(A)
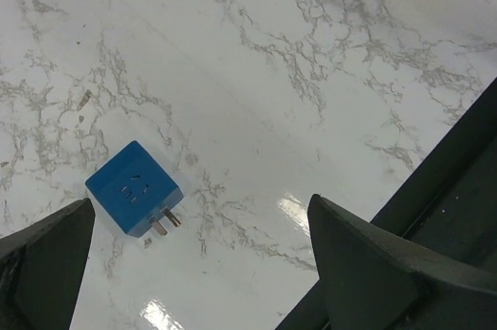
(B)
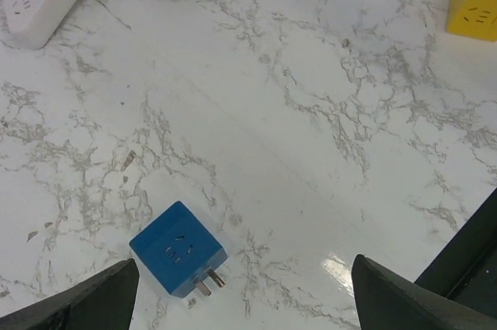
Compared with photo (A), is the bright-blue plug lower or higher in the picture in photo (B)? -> Lower.
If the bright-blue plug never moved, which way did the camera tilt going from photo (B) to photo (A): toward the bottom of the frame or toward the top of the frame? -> Toward the bottom of the frame.
